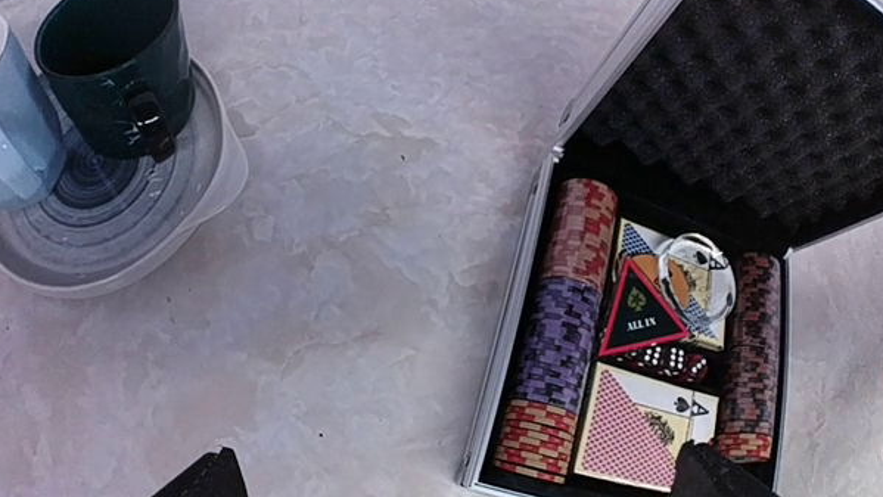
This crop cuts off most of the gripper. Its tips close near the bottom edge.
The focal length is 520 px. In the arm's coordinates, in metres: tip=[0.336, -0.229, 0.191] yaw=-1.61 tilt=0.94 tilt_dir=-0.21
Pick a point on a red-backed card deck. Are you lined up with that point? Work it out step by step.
Red-backed card deck: pixel (640, 421)
Spot straight below the gripper: (379, 474)
Error right in the picture ~ 0.143 m
Error up in the picture ~ 0.023 m
Picture right, in the arm's axes = (cos(yaw), sin(yaw)) = (cos(-1.61), sin(-1.61)) = (-0.039, -0.999)
Picture up, in the arm's axes = (-sin(yaw), cos(yaw)) = (0.999, -0.039)
Move = error right * picture right + error up * picture up = 0.143 * (-0.039, -0.999) + 0.023 * (0.999, -0.039) = (0.017, -0.144) m
Target = tip + move = (0.336, -0.229) + (0.017, -0.144) = (0.353, -0.373) m
Length of the move = sqrt(0.017**2 + (-0.144)**2) = 0.145 m
Lined up (within 0.02 m)? 0.145 >= 0.02, so no
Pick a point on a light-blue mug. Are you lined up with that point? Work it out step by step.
Light-blue mug: pixel (21, 151)
Spot straight below the gripper: (379, 474)
Error right in the picture ~ -0.186 m
Error up in the picture ~ 0.121 m
Picture right, in the arm's axes = (cos(yaw), sin(yaw)) = (cos(-1.61), sin(-1.61)) = (-0.039, -0.999)
Picture up, in the arm's axes = (-sin(yaw), cos(yaw)) = (0.999, -0.039)
Move = error right * picture right + error up * picture up = -0.186 * (-0.039, -0.999) + 0.121 * (0.999, -0.039) = (0.128, 0.181) m
Target = tip + move = (0.336, -0.229) + (0.128, 0.181) = (0.464, -0.048) m
Length of the move = sqrt(0.128**2 + 0.181**2) = 0.222 m
Lined up (within 0.02 m)? 0.222 >= 0.02, so no
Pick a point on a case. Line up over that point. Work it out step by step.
Case: pixel (748, 115)
Spot straight below the gripper: (379, 474)
Error right in the picture ~ 0.179 m
Error up in the picture ~ 0.165 m
Picture right, in the arm's axes = (cos(yaw), sin(yaw)) = (cos(-1.61), sin(-1.61)) = (-0.039, -0.999)
Picture up, in the arm's axes = (-sin(yaw), cos(yaw)) = (0.999, -0.039)
Move = error right * picture right + error up * picture up = 0.179 * (-0.039, -0.999) + 0.165 * (0.999, -0.039) = (0.158, -0.185) m
Target = tip + move = (0.336, -0.229) + (0.158, -0.185) = (0.494, -0.414) m
Length of the move = sqrt(0.158**2 + (-0.185)**2) = 0.243 m
Lined up before moving (within 0.02 m)? 0.243 >= 0.02, so no
